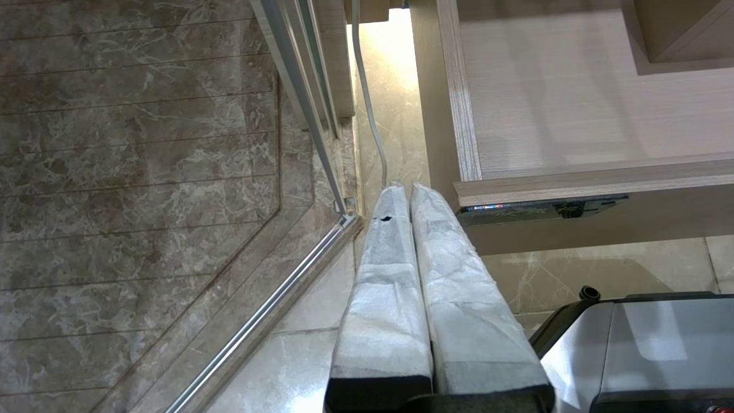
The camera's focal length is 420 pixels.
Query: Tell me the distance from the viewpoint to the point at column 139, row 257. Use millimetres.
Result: 638 mm
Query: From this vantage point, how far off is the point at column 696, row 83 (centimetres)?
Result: 46.1 cm
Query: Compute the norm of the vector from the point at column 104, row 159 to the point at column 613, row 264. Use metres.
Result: 0.840 m
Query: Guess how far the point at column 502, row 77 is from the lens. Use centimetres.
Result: 46.4 cm
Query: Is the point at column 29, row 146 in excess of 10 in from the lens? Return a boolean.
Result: True
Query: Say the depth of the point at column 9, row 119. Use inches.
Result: 27.9 in
